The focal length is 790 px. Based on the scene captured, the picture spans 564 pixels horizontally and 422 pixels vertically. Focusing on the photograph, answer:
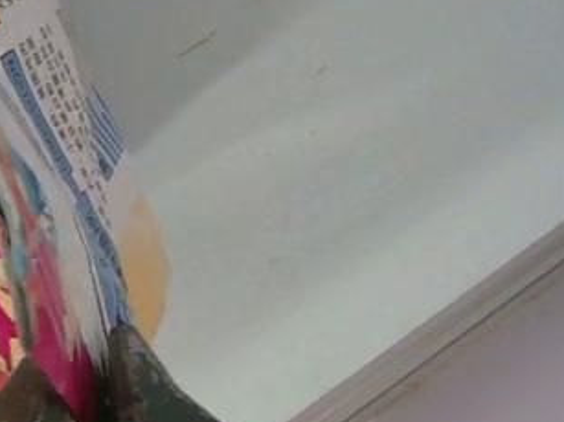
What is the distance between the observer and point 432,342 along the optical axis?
58.9 cm

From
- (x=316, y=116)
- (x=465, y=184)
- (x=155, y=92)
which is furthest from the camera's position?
(x=465, y=184)

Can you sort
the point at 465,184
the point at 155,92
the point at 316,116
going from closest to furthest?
the point at 155,92 < the point at 316,116 < the point at 465,184

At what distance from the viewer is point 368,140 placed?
51.6cm

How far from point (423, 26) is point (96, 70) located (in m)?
0.22

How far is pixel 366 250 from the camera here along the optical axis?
0.53 m

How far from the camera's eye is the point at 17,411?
0.10 metres

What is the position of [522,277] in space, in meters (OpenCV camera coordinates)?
(0.169, 0.050, 0.629)

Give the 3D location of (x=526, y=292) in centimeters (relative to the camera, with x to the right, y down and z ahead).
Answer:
(17.5, 6.2, 64.3)

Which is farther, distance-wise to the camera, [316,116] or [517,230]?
[517,230]

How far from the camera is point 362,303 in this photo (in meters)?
0.54

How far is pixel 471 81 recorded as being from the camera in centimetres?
55.3

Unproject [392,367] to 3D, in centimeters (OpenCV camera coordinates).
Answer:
(7.2, 10.9, 57.3)

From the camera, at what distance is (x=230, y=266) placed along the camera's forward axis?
47.9cm

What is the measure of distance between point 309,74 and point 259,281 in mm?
127

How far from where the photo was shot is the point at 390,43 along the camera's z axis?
1.677 feet

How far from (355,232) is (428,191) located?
0.198 feet

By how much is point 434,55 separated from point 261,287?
0.18 meters

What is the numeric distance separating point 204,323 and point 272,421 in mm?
91

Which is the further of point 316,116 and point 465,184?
point 465,184

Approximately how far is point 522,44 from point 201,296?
274mm

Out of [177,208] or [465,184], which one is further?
[465,184]

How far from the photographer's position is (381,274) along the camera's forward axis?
545 mm
